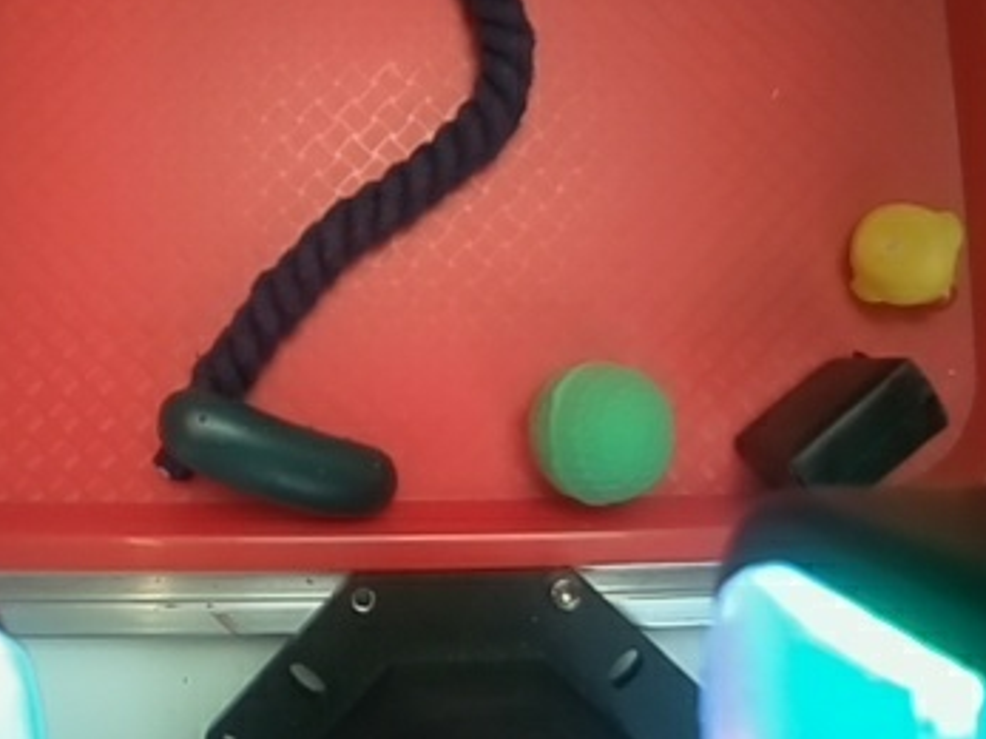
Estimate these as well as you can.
(1) How wide is the green ball from the gripper's point of view? (in mm)
Solution: I'd estimate 41 mm.
(2) How far is the box from where the picture was taken? (in mm)
Solution: That's 246 mm.
(3) Taking depth into account, what's the distance between the green ball at pixel (600, 430) and the box at pixel (842, 424)? (in mm)
Solution: Best guess: 64 mm.
(4) distance camera the green ball
(in mm)
Solution: Its depth is about 266 mm.
